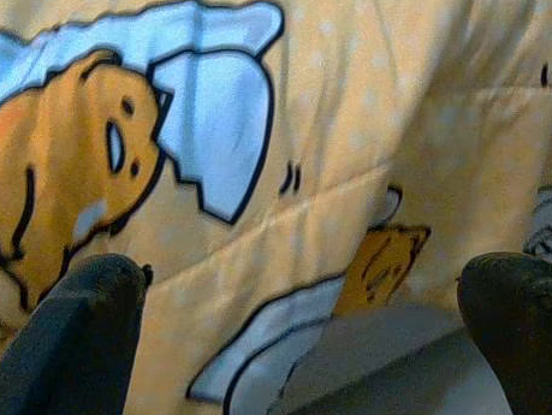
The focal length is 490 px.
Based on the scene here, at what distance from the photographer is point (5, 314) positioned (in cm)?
31.0

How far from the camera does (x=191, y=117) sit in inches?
12.24

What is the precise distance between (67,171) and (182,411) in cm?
18.2

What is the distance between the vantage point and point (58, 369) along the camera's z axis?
0.062m

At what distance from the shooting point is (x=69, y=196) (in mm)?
298

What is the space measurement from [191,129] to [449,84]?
18.8 cm

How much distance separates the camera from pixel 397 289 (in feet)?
1.481

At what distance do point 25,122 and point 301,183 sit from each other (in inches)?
6.85

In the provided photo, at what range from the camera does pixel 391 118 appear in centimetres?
32.7

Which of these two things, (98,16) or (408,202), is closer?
(98,16)

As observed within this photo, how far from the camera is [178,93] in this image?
31.2cm

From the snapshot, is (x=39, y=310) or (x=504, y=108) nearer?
(x=39, y=310)

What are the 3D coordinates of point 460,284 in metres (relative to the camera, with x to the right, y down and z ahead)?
(0.040, 0.017, 0.105)

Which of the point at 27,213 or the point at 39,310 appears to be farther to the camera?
the point at 27,213

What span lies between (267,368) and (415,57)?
9.27 inches

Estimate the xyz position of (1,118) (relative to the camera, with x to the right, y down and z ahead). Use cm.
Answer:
(-16.6, -5.4, 29.7)

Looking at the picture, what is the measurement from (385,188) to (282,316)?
110 millimetres

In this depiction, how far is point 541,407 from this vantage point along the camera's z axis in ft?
0.256

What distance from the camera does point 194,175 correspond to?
30.7 centimetres

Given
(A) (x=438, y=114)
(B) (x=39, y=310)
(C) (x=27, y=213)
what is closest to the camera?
(B) (x=39, y=310)

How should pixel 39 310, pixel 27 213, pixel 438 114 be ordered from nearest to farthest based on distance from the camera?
pixel 39 310, pixel 27 213, pixel 438 114

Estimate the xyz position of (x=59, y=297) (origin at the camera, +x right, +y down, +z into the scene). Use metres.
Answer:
(-0.034, 0.014, 0.077)

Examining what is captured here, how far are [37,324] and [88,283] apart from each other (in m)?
0.014
